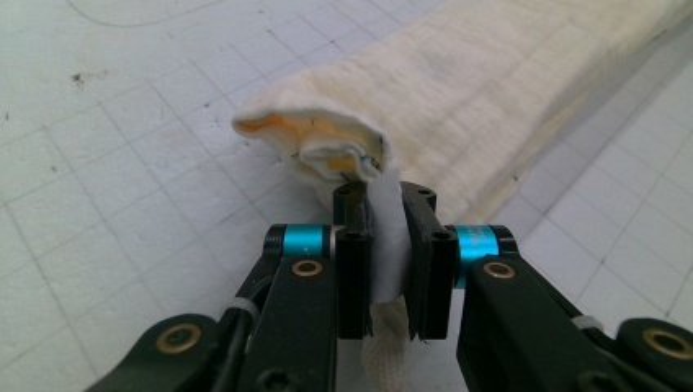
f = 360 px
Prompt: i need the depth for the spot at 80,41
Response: It's 152 millimeters away.

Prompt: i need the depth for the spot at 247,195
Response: It's 124 millimeters away.

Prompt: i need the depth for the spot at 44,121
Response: It's 130 millimeters away.

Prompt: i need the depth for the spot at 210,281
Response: It's 107 millimeters away.

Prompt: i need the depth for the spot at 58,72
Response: It's 142 millimeters away.

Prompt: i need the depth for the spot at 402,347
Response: It's 87 millimeters away.

